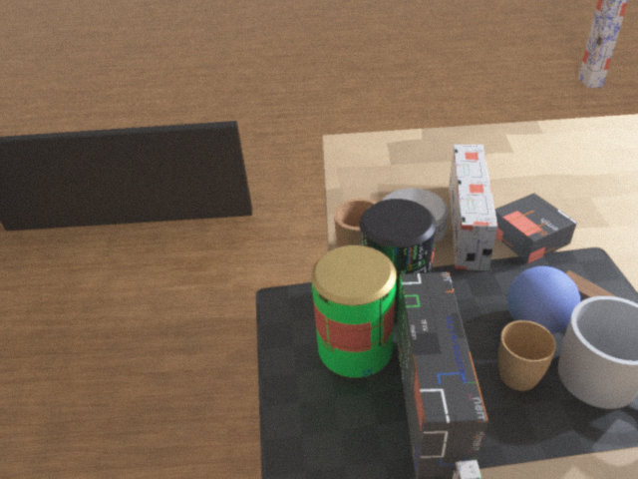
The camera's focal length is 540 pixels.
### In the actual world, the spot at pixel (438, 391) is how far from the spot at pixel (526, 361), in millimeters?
114 mm

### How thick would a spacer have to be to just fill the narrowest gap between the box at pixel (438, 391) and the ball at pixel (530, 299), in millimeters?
69 mm

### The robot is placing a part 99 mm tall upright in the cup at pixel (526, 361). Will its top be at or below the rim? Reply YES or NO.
NO

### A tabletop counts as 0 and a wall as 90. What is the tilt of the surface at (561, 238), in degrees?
90 degrees

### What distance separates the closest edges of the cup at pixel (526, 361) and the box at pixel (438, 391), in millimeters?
43 mm

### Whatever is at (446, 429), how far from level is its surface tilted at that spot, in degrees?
90 degrees

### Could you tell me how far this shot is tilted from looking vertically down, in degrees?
50 degrees

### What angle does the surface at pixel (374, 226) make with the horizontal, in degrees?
0 degrees

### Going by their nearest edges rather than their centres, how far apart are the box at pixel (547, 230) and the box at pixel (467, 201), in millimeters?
6 mm

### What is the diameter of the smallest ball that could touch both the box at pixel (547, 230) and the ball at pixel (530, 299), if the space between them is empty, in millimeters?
55 mm

